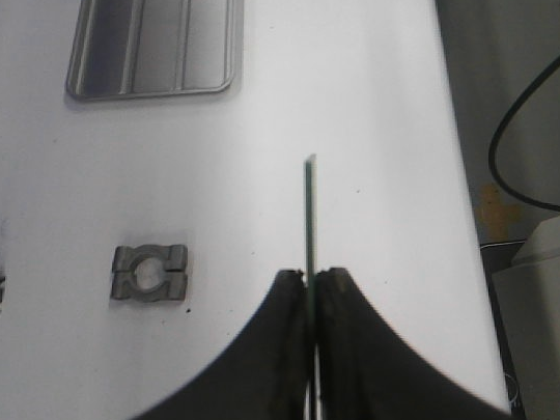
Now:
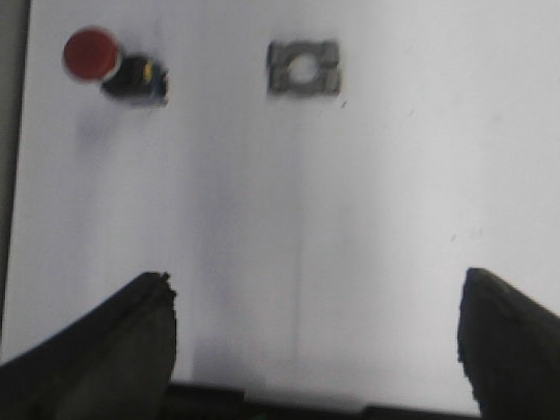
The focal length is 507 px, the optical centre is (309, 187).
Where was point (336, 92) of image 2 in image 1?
[180, 299]
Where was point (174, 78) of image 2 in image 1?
[11, 285]
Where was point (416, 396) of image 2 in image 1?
out of view
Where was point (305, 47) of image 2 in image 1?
[153, 249]
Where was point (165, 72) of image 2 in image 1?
[2, 278]
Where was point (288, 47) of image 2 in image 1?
[136, 250]
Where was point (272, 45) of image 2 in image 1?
[119, 248]
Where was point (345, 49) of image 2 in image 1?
[193, 251]
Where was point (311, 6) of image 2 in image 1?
[161, 211]
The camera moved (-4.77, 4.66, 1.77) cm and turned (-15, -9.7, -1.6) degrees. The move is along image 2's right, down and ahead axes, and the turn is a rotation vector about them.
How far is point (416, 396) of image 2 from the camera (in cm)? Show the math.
In image 1: out of view, so can't triangulate
Estimated depth ≈ 32.9 cm
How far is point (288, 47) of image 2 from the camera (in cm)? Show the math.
In image 1: (136, 250)
Lens distortion: small
Without the rotation = (136, 250) rotated by (15, 9.7, 1.6) degrees = (228, 113)
Disparity in y = 113 - 47 = 66 px
Pixels from centre = 113 - 187 = -74 px
Depth = (focal length * move down - pixels from centre * move ahead) / disparity = (507 * 4.66 - (-74) * 1.77) / 66 = (2362.62 - (-130.98)) / 66 = 2493.6 / 66 = 37.8 cm
